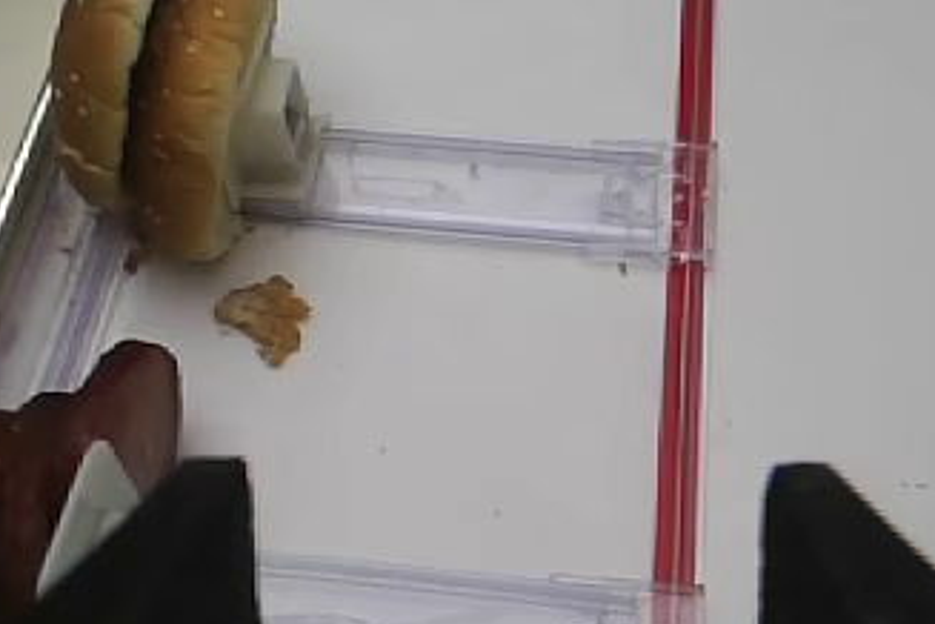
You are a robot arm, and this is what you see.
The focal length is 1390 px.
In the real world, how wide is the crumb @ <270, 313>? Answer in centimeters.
2.5 cm
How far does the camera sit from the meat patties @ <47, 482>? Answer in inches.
11.6 in
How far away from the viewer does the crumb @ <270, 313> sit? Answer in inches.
14.9 in
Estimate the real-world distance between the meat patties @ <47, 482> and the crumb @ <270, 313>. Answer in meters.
0.094 m
